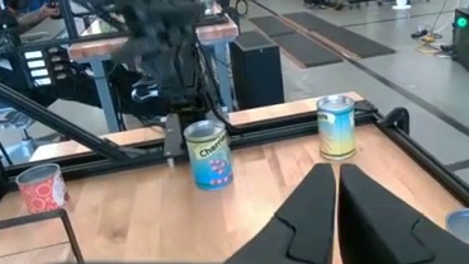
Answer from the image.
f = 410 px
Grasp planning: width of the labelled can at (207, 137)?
Roughly 2.5 in.
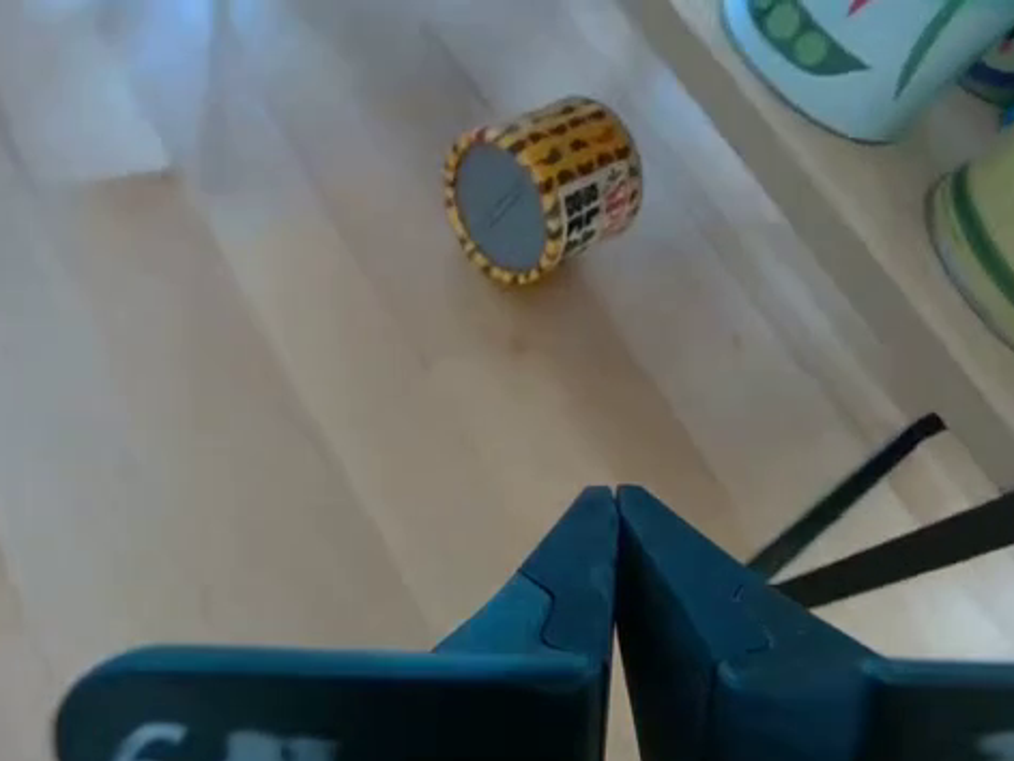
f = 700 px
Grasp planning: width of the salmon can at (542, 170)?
Roughly 2.3 in.
